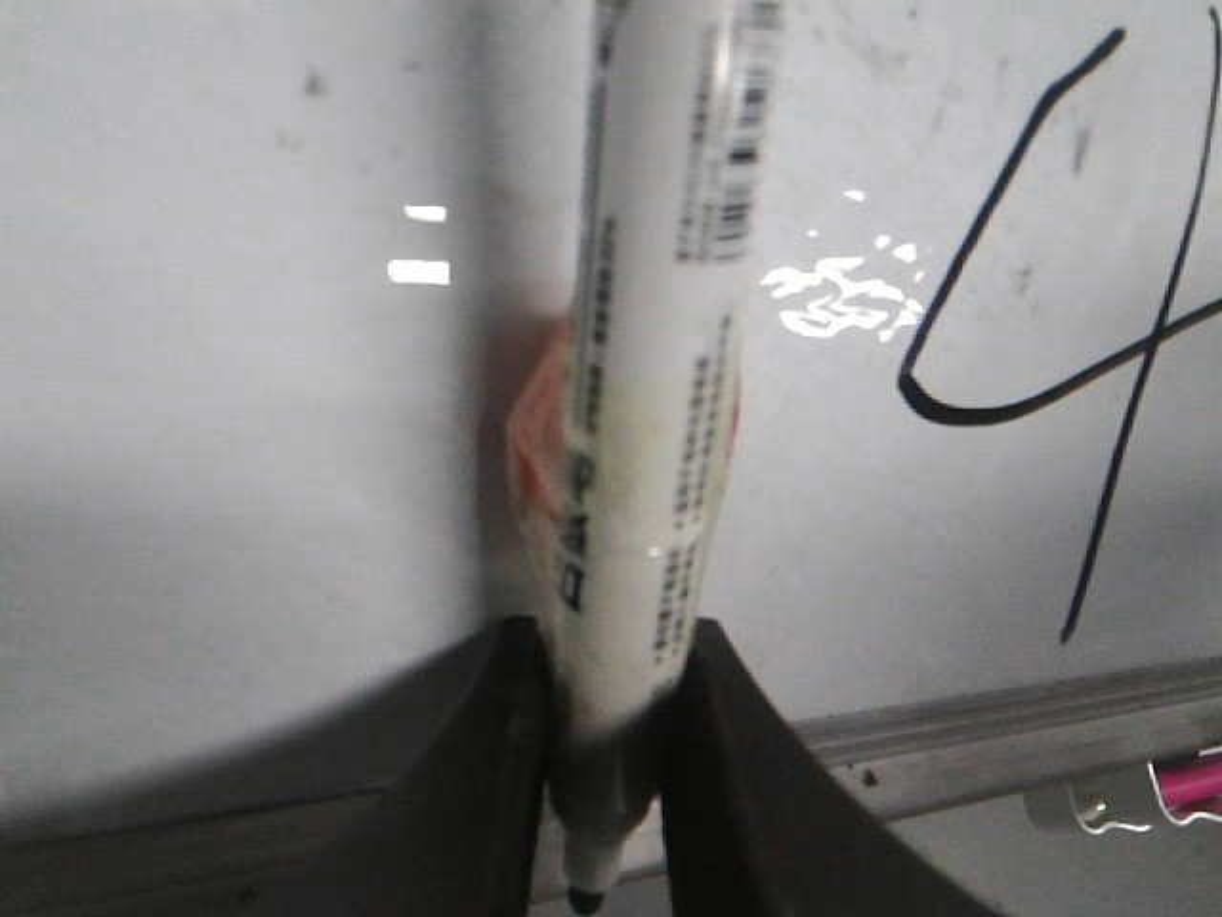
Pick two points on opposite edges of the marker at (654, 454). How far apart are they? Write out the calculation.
Physical size ≈ 1.7 cm
Endpoints: (562, 445), (726, 462)
Size in the image = √((726 - 562)² + (462 - 445)²) = 165 px
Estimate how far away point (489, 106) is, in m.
0.102
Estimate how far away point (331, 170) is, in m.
0.098
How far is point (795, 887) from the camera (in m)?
0.064
